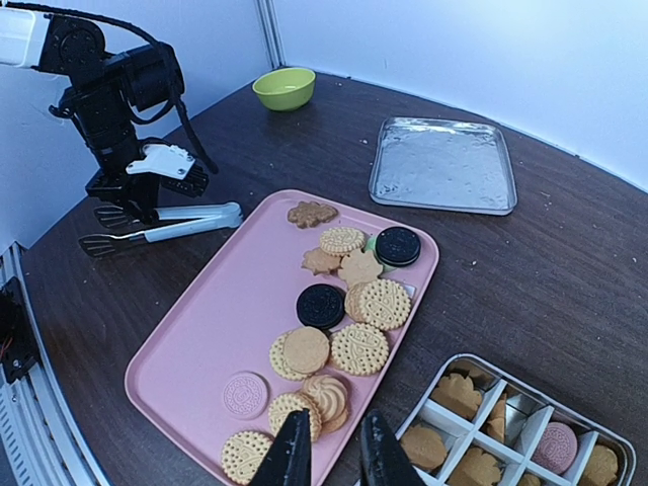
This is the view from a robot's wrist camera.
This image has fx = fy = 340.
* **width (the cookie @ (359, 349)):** 1.9 inches
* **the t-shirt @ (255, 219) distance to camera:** no t-shirt in view
